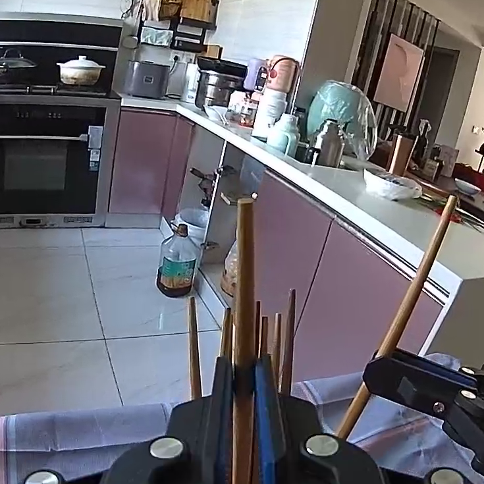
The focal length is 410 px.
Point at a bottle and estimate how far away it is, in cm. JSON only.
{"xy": [176, 270], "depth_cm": 186.6}
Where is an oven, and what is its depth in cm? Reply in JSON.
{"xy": [41, 152], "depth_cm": 200.3}
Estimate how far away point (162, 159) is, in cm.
232.7
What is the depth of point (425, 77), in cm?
365.1
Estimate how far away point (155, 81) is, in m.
2.16
